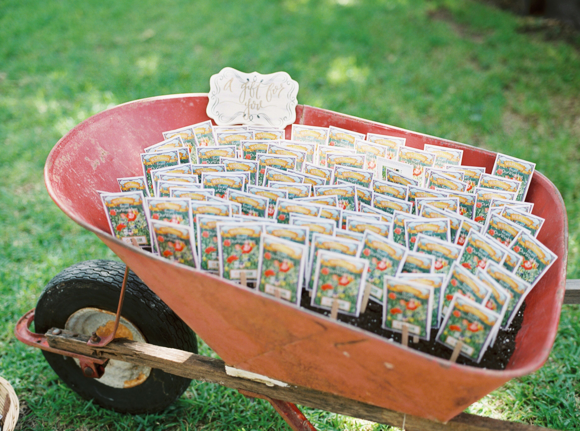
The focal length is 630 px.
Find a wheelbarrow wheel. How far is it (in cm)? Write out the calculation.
Pixel: (137, 322)
Edges: (63, 270), (170, 404)
Span in the image = sqrt((170 - 63)^2 + (404 - 270)^2) = 171 px
True span: about 32.6 cm
Depth = focal length * true span / span in the image = 630 * 32.6 / 171 = 120.1 cm
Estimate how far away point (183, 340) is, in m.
1.20
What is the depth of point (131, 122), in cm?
124.5
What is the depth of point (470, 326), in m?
0.89
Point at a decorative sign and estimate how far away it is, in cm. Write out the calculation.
Pixel: (252, 98)
Edges: (209, 96), (297, 101)
Span in the image = sqrt((297 - 209)^2 + (101 - 96)^2) = 88 px
True span: about 18.2 cm
Depth = focal length * true span / span in the image = 630 * 18.2 / 88 = 130.3 cm
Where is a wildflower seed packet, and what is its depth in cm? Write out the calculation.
Pixel: (281, 268)
Edges: (275, 236), (288, 301)
Span in the image = sqrt((288 - 275)^2 + (301 - 236)^2) = 66 px
True span: about 9.7 cm
Depth = focal length * true span / span in the image = 630 * 9.7 / 66 = 92.6 cm
